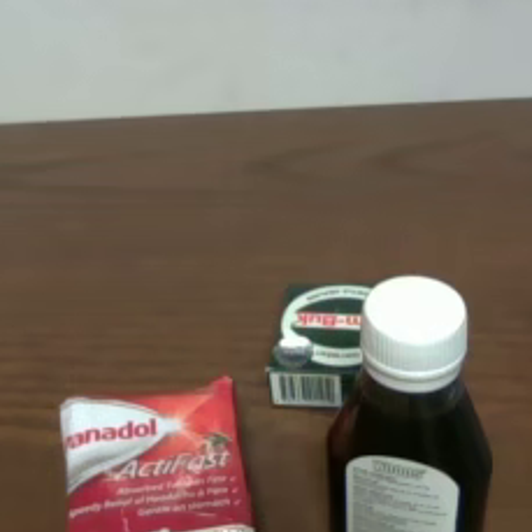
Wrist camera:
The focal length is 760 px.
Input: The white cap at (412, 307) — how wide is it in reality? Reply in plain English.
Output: Width-wise, the white cap at (412, 307) comes in at 1.1 in.
